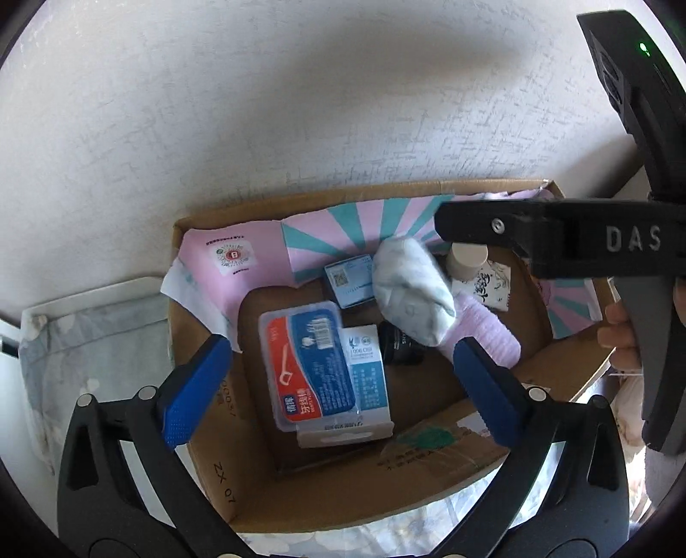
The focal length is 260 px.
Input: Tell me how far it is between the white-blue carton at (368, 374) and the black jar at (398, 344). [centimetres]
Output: 3.4cm
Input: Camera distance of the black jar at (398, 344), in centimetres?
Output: 19.2cm
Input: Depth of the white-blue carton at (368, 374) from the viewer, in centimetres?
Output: 17.8cm
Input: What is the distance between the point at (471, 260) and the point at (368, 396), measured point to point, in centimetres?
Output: 13.6cm
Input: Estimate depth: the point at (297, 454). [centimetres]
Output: 18.1cm
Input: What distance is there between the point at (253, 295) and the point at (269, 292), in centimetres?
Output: 1.4cm
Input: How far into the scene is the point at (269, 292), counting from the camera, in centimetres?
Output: 22.3cm
